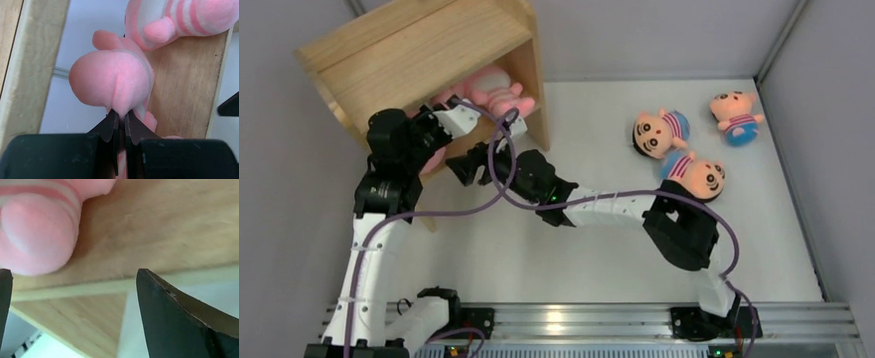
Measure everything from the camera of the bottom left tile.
Distance from the claw tips to the pink toy seen at (25, 218) is estimated at 4.4 centimetres.
